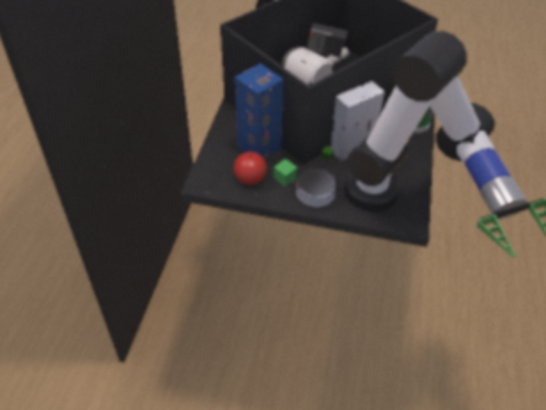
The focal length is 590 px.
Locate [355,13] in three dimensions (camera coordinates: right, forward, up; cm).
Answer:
(21.8, 152.1, 50.2)

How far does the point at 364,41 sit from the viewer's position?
1.551 meters

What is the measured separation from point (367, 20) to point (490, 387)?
1.244m

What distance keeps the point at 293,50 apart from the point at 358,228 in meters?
0.516

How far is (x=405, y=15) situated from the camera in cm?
139.4

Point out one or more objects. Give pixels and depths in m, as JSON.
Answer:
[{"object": "can", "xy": [316, 187], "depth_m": 1.243}, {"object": "box", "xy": [259, 110], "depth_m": 1.221}, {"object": "jar", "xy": [307, 64], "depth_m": 1.426}]

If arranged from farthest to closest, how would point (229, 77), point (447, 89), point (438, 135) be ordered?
point (229, 77)
point (438, 135)
point (447, 89)

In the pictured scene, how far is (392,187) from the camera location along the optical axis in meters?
1.247

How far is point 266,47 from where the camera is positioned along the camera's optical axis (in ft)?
4.762

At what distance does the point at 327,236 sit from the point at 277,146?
1059 mm

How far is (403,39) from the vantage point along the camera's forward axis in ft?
4.218

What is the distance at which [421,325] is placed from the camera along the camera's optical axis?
2117mm

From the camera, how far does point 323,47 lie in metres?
1.449

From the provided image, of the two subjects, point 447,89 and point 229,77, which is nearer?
point 447,89

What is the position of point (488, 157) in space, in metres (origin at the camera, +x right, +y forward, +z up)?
(0.417, 1.153, 0.094)

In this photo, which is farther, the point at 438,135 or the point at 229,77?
the point at 229,77

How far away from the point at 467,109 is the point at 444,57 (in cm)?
18.9

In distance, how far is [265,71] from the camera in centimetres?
122.6
